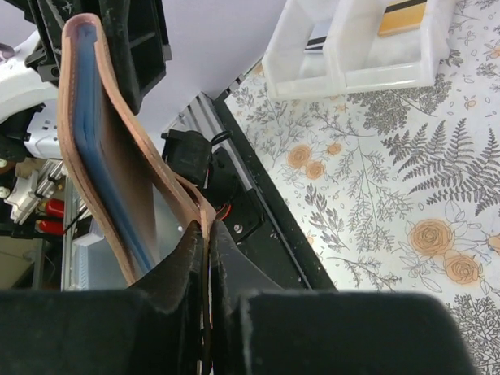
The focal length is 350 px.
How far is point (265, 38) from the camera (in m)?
0.761
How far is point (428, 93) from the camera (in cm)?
42.4
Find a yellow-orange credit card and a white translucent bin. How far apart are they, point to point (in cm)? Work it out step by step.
Yellow-orange credit card: pixel (403, 13), depth ≈ 48.9 cm
White translucent bin: pixel (408, 54), depth ≈ 46.4 cm
Offset across the image ≈ 6.7 cm
Depth offset = 48.9 - 46.4 = 2.5 cm
Distance = √(offset across the image² + depth offset²) = √(6.7² + 2.5²) = 7.2 cm
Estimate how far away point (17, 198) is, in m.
1.332
